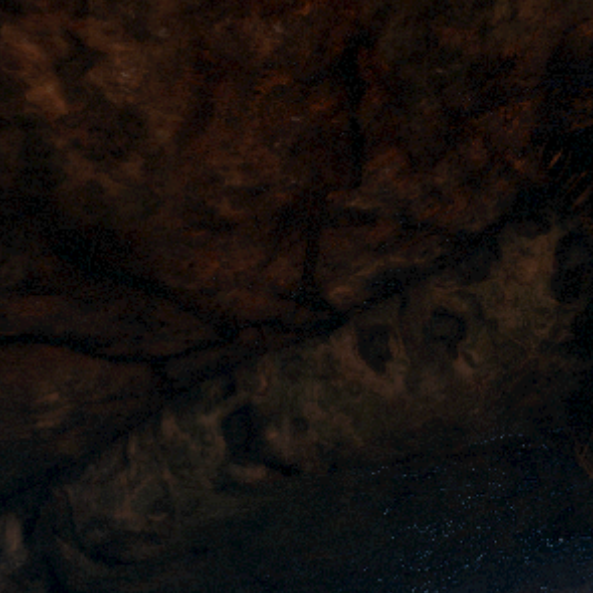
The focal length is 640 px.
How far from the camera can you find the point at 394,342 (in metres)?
4.51

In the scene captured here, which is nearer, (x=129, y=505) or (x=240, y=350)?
(x=240, y=350)

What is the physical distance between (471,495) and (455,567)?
1825 millimetres

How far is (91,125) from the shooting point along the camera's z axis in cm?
327

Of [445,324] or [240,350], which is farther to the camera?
[240,350]

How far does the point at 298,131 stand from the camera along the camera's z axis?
11.1 ft

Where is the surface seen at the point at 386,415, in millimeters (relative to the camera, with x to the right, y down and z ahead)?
(664, 803, 4670)

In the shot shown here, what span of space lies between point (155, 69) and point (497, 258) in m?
2.42

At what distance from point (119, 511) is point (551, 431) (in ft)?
11.0

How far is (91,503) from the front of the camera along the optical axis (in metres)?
5.66

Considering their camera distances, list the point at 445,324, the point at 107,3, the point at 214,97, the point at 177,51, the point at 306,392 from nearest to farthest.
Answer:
the point at 107,3
the point at 177,51
the point at 214,97
the point at 445,324
the point at 306,392

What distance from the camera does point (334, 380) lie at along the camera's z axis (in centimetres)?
480

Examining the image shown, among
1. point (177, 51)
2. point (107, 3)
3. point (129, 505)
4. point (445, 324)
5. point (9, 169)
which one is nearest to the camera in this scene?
point (107, 3)

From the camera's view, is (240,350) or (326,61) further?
(240,350)

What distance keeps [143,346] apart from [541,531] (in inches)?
174

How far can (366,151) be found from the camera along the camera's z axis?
139 inches

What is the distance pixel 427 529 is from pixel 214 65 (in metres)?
4.95

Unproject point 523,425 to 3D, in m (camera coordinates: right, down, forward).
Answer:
(1.65, 0.91, 4.62)

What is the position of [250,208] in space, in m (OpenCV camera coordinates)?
(-0.25, -0.53, 3.80)

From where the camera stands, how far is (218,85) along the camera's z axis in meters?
3.12

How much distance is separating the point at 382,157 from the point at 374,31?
0.82 metres

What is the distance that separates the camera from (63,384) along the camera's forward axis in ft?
16.2

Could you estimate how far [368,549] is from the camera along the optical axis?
6422 millimetres
